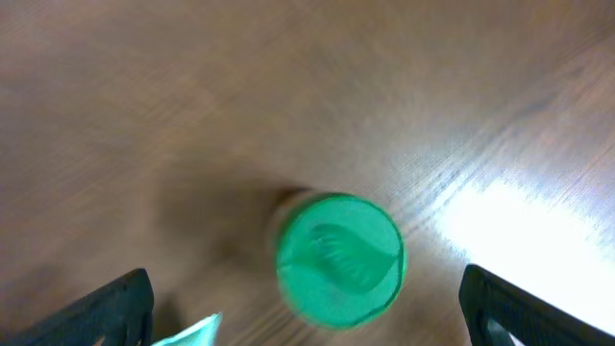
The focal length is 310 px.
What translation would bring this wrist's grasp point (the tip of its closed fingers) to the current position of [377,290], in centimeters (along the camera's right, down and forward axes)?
(3.6, 2.6, 6.4)

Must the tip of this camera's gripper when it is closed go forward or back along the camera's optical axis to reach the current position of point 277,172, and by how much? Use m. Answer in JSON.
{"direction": "forward", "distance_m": 0.140}

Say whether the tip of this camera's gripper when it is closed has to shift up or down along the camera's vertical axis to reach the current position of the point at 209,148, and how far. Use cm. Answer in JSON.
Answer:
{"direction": "up", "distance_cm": 5.2}

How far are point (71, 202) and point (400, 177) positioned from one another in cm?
24.0

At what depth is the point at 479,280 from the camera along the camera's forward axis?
8.7 cm

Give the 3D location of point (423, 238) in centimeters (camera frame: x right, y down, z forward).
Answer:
(9.4, 5.3, 25.5)

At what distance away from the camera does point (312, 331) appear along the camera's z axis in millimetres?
236

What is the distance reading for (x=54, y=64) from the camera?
0.21 m

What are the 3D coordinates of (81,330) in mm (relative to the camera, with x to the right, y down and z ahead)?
(-49, 34, 66)

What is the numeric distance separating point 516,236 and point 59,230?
1.170ft

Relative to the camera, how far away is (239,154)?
0.758 ft

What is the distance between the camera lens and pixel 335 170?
0.24 meters

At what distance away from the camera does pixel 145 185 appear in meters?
0.22

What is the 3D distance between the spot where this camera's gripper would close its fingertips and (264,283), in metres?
0.15

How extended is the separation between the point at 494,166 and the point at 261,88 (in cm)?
20.8

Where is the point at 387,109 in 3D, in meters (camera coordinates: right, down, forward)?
(0.064, -0.053, 0.253)

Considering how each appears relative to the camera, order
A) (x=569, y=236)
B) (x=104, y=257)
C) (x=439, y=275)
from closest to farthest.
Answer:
(x=104, y=257), (x=439, y=275), (x=569, y=236)

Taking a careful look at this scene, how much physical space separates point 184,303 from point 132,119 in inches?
5.31

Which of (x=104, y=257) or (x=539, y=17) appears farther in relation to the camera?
(x=539, y=17)

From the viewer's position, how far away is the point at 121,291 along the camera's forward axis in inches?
3.13

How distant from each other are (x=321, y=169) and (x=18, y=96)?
21.2 cm

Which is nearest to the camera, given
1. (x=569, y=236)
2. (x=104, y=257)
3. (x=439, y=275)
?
(x=104, y=257)

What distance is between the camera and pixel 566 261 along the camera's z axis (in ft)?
0.92

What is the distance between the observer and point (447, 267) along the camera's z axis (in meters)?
0.26

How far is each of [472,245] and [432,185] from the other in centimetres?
6.3

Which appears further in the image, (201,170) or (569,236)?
(569,236)

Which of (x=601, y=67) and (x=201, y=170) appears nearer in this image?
(x=201, y=170)
